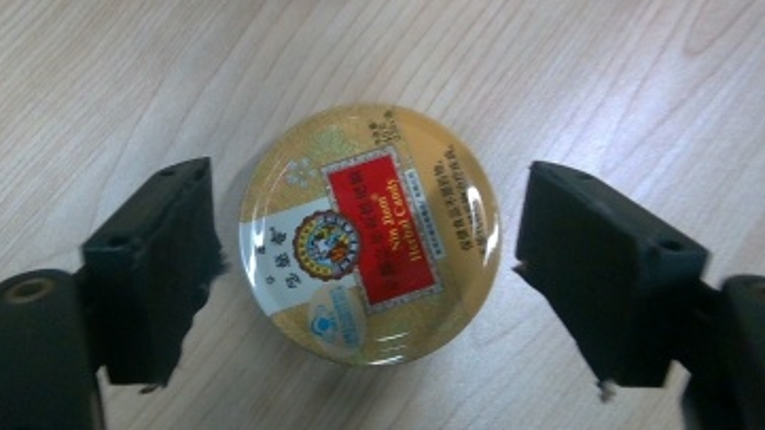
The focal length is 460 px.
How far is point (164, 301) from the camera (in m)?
0.076
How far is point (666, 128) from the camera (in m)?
0.146
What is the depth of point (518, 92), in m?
0.149
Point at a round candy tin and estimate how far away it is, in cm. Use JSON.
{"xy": [367, 221], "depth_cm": 12.2}
